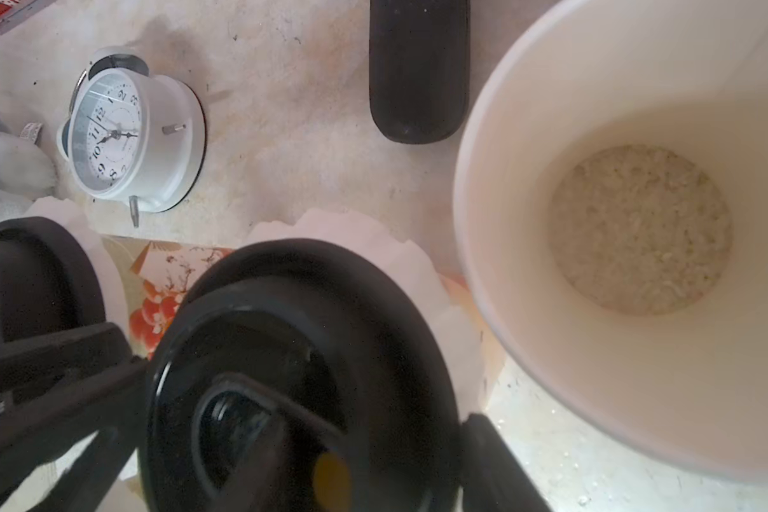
Would the paper fringe need a longer hook than the white alarm clock to pull it in to the camera? -> no
If depth keying removed only the more distant of the paper fringe and the white alarm clock, would the white alarm clock disappear from the picture? -> yes
